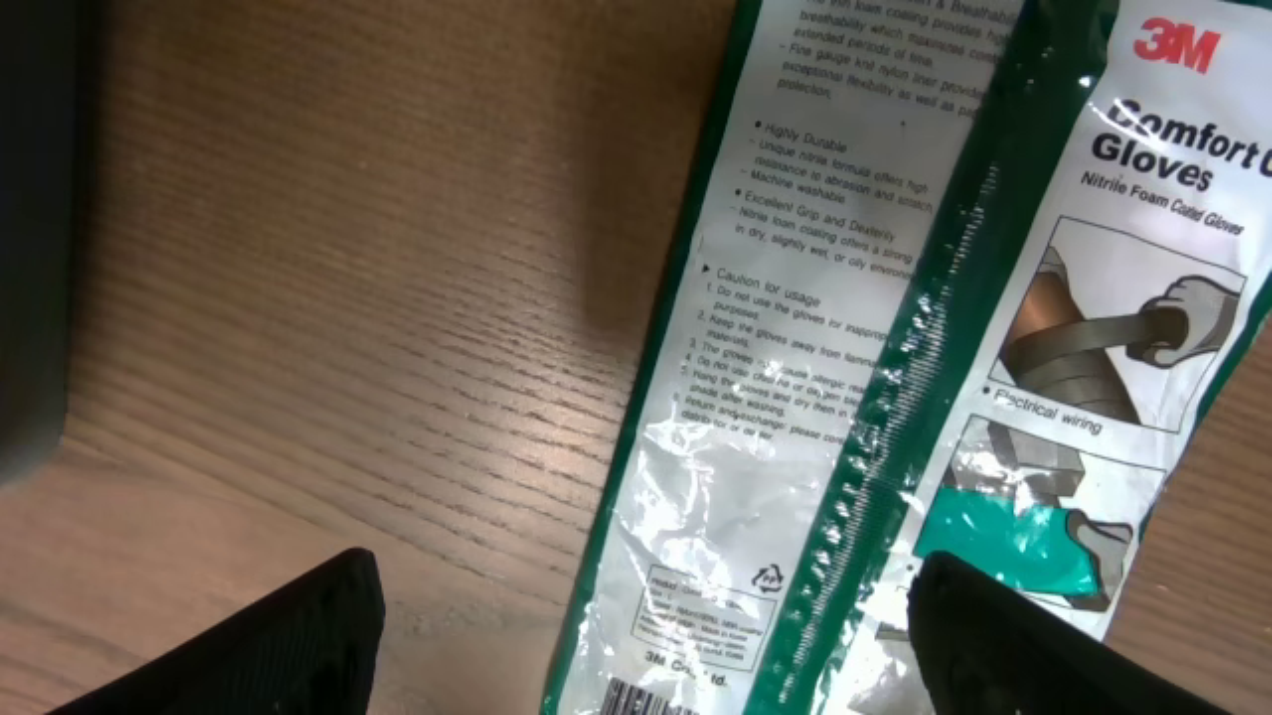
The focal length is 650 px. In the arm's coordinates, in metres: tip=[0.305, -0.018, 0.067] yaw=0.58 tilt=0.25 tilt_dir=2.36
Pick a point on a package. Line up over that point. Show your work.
Package: pixel (964, 300)
Going straight down, the gripper lands at: (652, 438)
Error right in the image ≈ 0.070 m
Error up in the image ≈ 0.037 m
Image right, in the arm's axes = (cos(yaw), sin(yaw)) = (cos(0.58), sin(0.58)) = (0.836, 0.548)
Image up, in the arm's axes = (-sin(yaw), cos(yaw)) = (-0.548, 0.836)
Move = error right × image right + error up × image up = 0.070 × (0.836, 0.548) + 0.037 × (-0.548, 0.836) = (0.038, 0.069) m
Goal = tip + move = (0.305, -0.018) + (0.038, 0.069) = (0.343, 0.051) m
Distance to move = √(0.038² + 0.069²) = 0.079 m
Lined up to begin with (within 0.02 m)? 0.079 ≥ 0.02, so no
